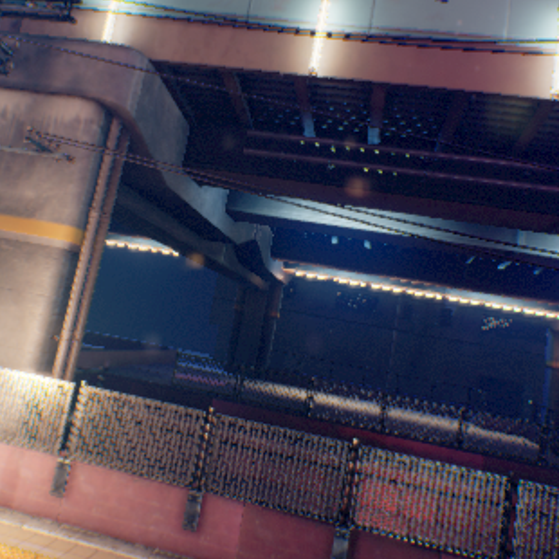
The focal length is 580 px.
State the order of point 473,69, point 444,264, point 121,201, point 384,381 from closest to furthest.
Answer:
point 473,69, point 121,201, point 444,264, point 384,381

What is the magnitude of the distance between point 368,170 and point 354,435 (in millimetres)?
9259

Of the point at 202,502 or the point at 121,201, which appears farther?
the point at 121,201

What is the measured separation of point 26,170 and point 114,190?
75.5 inches

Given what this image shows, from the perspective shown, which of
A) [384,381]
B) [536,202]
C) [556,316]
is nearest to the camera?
[536,202]

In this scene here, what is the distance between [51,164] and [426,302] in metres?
46.3

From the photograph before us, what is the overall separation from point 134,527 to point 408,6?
11536mm

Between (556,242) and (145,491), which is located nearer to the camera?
(145,491)

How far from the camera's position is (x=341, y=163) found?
1525 cm

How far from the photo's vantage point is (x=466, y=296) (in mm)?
36195

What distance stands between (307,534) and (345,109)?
9.68 metres

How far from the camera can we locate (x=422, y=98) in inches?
523

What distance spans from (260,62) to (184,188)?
5.29 metres

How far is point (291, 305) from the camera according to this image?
53.4 m

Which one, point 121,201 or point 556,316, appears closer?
point 121,201

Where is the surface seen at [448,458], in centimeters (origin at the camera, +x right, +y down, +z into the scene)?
(541, 568, 1934)

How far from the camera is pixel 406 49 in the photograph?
12176 mm

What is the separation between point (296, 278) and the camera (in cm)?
5360

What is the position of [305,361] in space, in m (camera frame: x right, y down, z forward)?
(2.30, 7.12, 52.66)

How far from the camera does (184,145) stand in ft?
52.9

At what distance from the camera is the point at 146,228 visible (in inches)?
777

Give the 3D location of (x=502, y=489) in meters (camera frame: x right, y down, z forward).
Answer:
(3.24, 3.02, 8.83)

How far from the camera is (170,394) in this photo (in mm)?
20776
